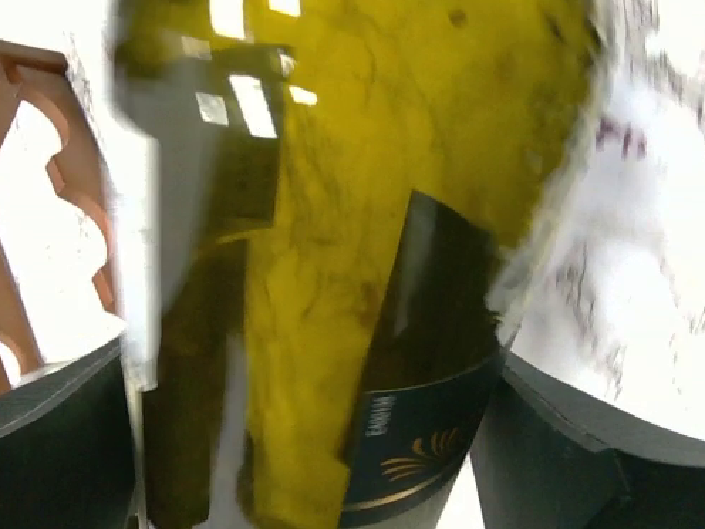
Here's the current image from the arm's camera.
Is it the point at x=40, y=270 or the point at x=569, y=219 that's closer to the camera?

The point at x=569, y=219

What depth does the camera see the point at x=549, y=243 at? Answer in millimeters. No need to be exact. Don't use digits.

Two hundred thirty-one millimetres

The point at x=22, y=223 is less than 200 millimetres from camera, true?

Nope

Please report the distance between the lens and the point at x=415, y=376. Answer in millimeters. No need to be exact. Don't use digits.

Ninety-three millimetres

Give the depth of the point at x=415, y=450 relative to the camera. Answer in millimeters. No need to be exact. Don't use digits.

Ninety-eight millimetres

